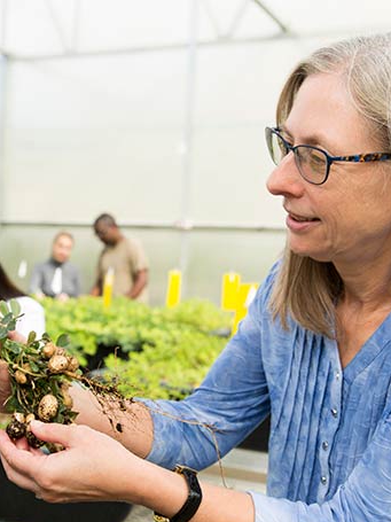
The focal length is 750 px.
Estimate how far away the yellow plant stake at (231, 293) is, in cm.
341.4
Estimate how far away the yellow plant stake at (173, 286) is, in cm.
389.5
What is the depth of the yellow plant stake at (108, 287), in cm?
398.8
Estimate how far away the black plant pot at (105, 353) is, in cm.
359.4
